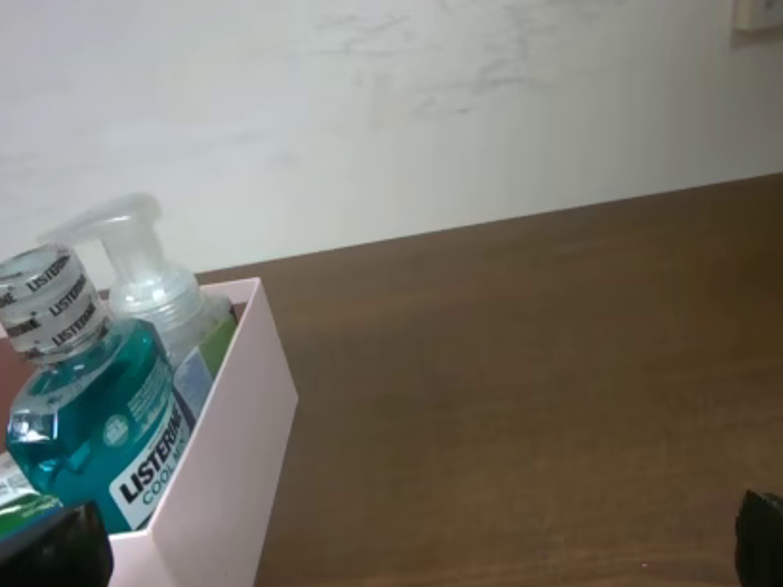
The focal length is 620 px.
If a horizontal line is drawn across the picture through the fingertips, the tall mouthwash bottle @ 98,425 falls above it.
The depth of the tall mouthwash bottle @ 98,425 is 221 mm.
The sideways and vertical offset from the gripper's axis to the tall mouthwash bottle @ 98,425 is 111 mm to the left and 60 mm down.
